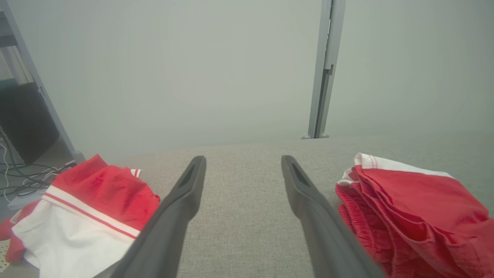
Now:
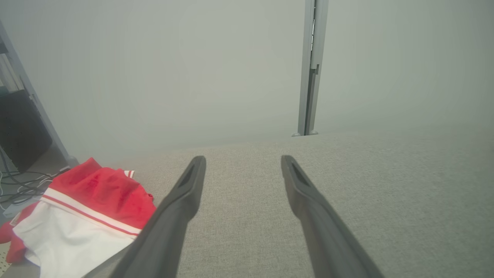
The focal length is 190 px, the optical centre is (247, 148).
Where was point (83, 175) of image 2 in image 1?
[87, 172]
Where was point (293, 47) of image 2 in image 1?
[307, 46]
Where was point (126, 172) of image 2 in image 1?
[133, 171]
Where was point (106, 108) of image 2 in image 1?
[114, 103]
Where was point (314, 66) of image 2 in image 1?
[328, 67]
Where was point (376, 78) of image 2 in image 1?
[392, 82]
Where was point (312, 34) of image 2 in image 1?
[328, 34]
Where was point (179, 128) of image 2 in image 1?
[186, 126]
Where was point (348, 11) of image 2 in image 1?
[366, 11]
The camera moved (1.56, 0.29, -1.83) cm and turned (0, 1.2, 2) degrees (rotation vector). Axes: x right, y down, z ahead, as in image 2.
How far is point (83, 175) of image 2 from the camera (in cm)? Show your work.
Same point in image 1: (87, 172)
Lens distortion: too large to triangulate
Estimated depth ≈ 27.6 cm
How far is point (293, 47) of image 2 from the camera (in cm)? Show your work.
Same point in image 1: (307, 46)
Lens distortion: small
Corrected for the turn = (307, 46) rotated by (0, -1.2, -2) degrees = (299, 45)
Parallax in x = 299 − 293 = 6 px, too small to triangulate
Estimated depth ≈ 62.3 cm
